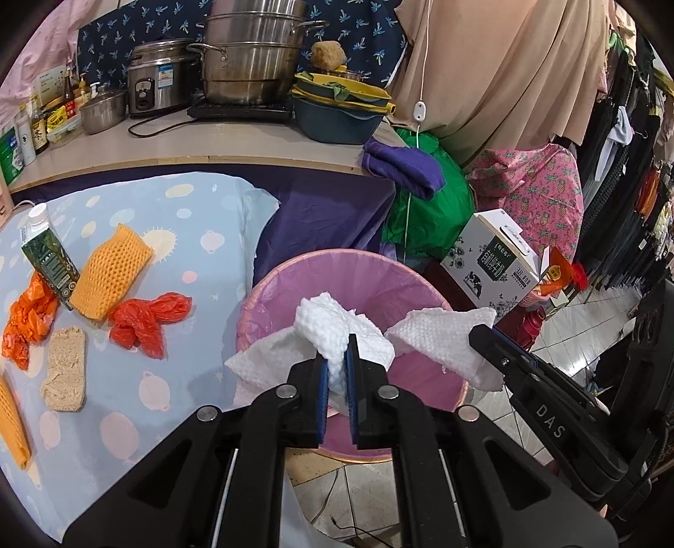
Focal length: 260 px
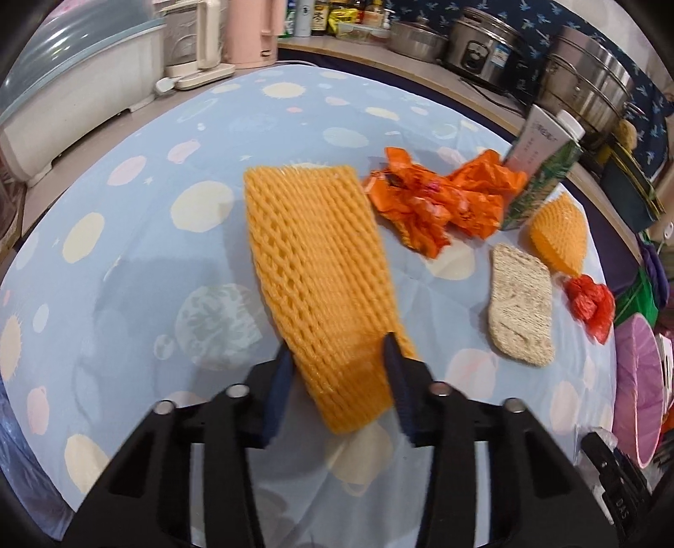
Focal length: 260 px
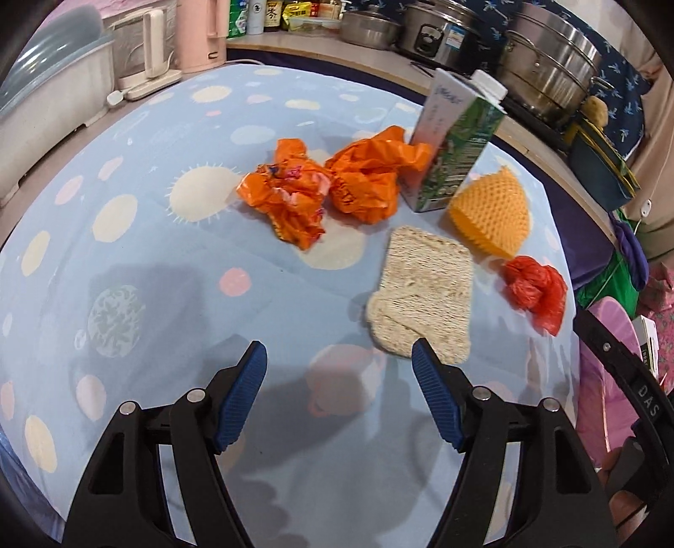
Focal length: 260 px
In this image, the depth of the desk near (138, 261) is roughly 14.0 cm.
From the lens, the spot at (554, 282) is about 16.2 cm away.
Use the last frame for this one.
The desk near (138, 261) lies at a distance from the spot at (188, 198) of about 6.3 cm.
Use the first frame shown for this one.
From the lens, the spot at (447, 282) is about 76.6 cm away.
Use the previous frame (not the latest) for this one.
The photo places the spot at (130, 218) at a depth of 15.0 cm.
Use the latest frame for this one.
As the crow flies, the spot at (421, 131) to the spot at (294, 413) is 20.8 cm.
